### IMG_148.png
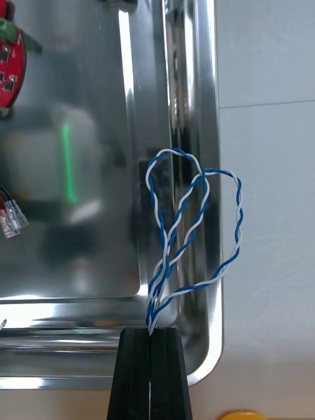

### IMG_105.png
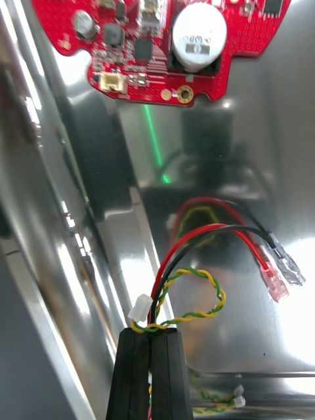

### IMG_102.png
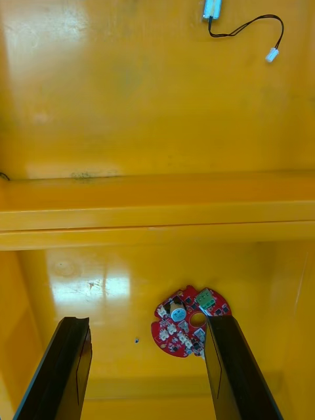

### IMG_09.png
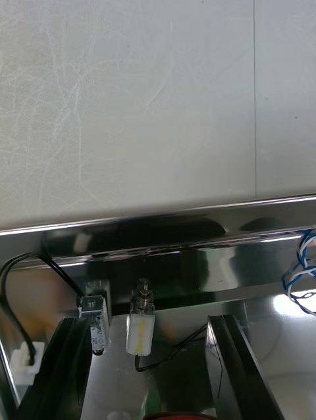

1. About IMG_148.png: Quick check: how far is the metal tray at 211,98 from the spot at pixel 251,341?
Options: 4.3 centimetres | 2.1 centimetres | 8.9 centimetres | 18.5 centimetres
18.5 centimetres
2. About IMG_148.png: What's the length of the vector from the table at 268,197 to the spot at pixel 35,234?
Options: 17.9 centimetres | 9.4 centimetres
17.9 centimetres
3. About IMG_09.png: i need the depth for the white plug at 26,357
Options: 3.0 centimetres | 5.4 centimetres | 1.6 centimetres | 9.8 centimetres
5.4 centimetres
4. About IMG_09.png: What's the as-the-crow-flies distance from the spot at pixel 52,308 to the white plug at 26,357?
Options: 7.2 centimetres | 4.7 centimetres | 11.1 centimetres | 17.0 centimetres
7.2 centimetres
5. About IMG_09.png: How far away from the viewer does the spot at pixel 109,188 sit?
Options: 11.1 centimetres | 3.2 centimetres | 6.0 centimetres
11.1 centimetres
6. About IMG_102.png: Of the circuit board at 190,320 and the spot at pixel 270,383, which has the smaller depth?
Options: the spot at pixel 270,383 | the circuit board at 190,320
the circuit board at 190,320
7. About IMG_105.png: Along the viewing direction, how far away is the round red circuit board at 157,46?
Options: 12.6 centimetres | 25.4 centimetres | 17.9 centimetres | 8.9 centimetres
8.9 centimetres
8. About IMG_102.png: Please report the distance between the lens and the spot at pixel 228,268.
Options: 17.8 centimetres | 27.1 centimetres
27.1 centimetres
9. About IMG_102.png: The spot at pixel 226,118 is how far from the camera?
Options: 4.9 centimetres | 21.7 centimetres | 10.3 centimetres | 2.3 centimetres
21.7 centimetres
